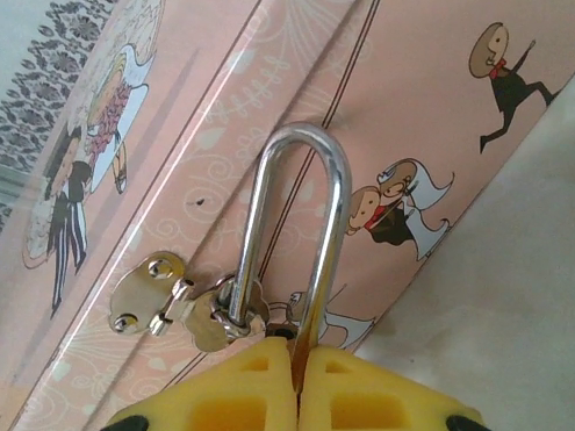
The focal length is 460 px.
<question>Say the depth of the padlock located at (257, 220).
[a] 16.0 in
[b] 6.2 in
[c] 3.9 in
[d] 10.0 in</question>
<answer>c</answer>
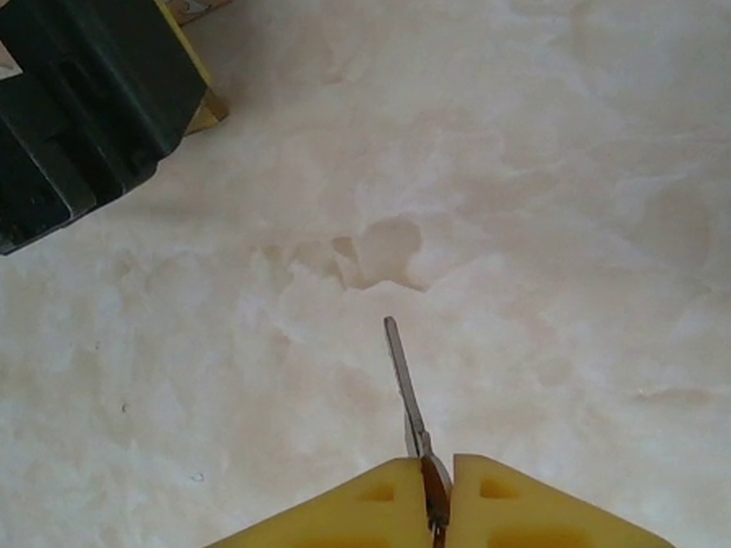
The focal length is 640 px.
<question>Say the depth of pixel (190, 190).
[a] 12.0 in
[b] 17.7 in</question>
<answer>a</answer>
